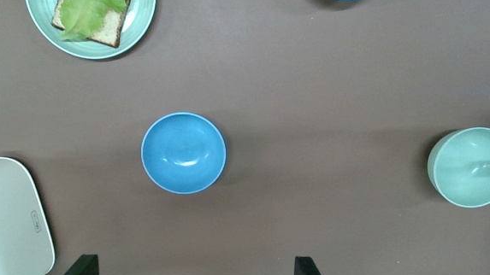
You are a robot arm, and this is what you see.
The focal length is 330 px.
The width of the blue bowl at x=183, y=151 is 14 cm.
